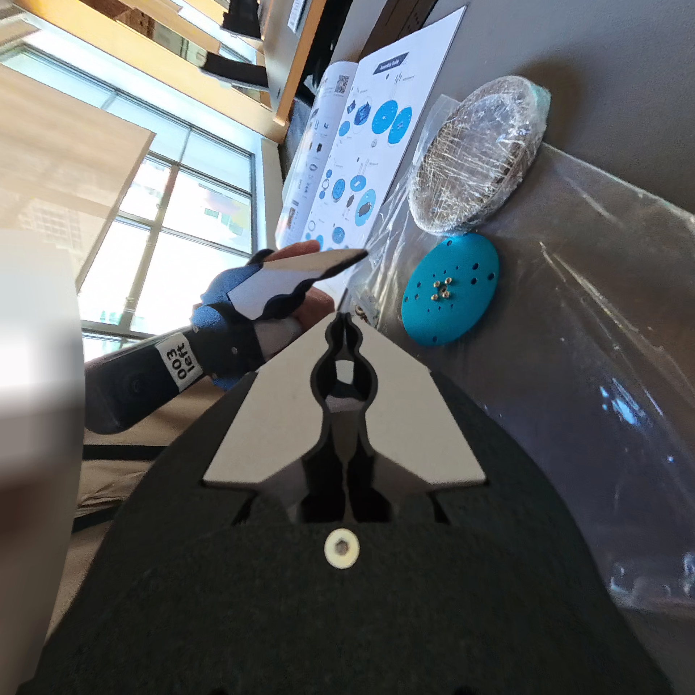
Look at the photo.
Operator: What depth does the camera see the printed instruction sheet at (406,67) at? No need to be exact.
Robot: Around 12 in.
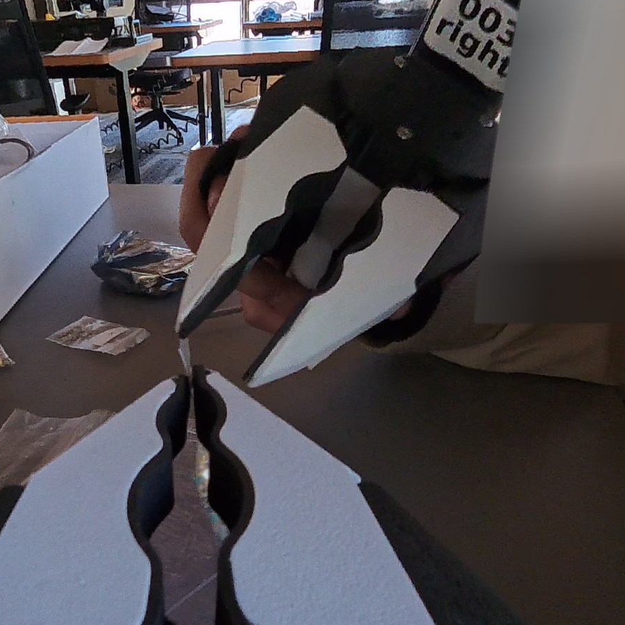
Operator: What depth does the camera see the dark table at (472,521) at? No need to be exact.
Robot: Around 10 in.
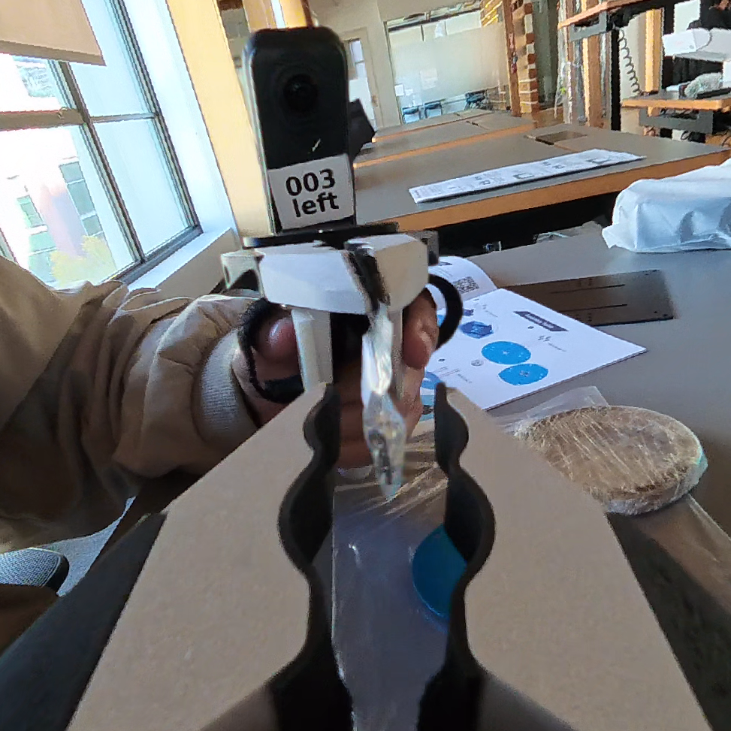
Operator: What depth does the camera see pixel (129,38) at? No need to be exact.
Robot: Around 182 in.
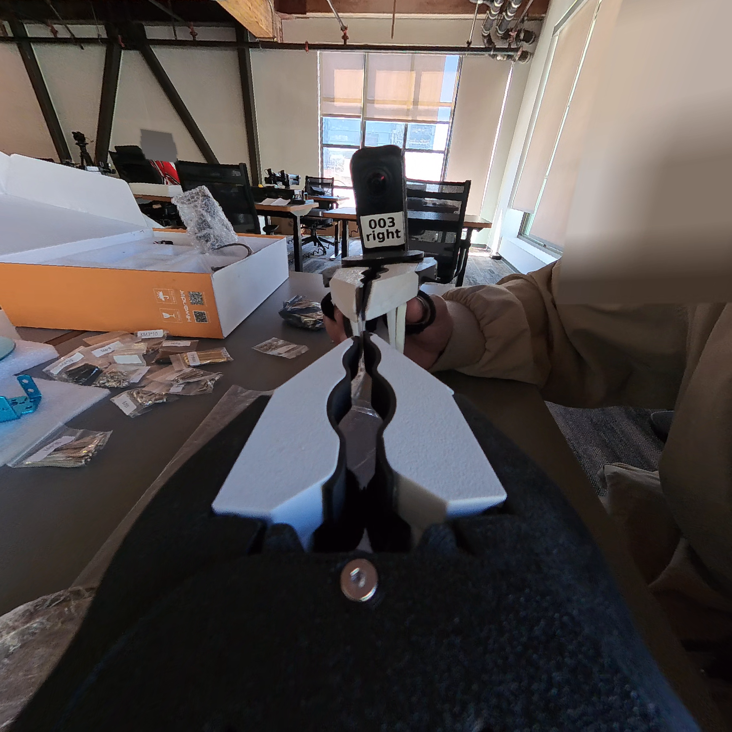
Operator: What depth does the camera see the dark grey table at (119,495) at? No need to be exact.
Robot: Around 8 in.
